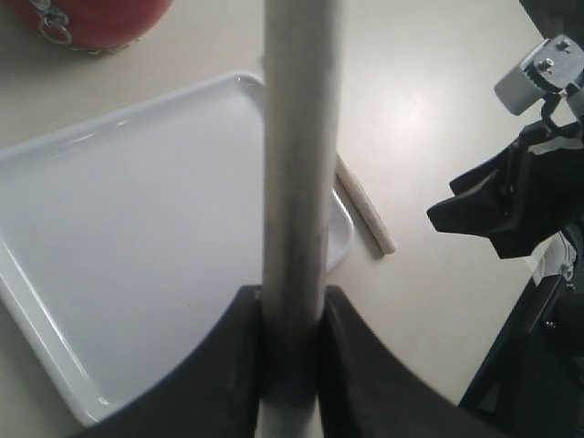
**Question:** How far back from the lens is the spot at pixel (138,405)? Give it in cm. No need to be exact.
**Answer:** 7 centimeters

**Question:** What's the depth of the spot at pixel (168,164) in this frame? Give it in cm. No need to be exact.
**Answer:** 35 centimeters

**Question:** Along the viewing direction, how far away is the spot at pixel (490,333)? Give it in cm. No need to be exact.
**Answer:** 47 centimeters

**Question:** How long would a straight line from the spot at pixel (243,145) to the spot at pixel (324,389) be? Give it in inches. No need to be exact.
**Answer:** 12 inches

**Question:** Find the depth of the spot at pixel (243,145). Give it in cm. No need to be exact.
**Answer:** 39 centimeters

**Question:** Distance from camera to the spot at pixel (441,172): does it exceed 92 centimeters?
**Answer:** nope

